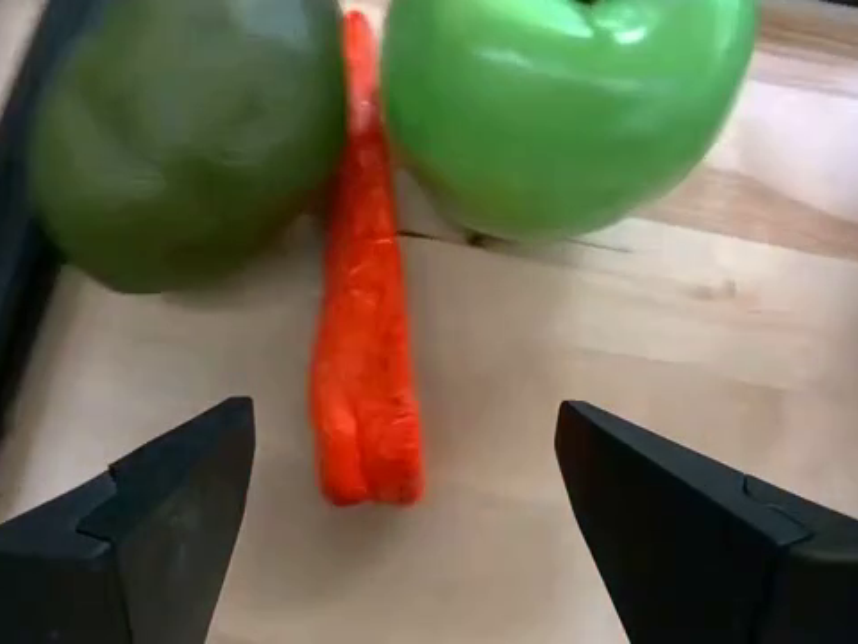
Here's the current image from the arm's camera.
If this photo were printed on thin paper and viewed through the back against a light, would the green apple appear to the right or left of the duller green fruit at (188, 152)? -> Left
I want a half-size crop that excludes the green apple. Which half do I discard, left or right? -> Right
Which edge of the duller green fruit at (188, 152), right or left as the camera sees it, should a person grab to hold it at the end nearest the gripper? -> Right
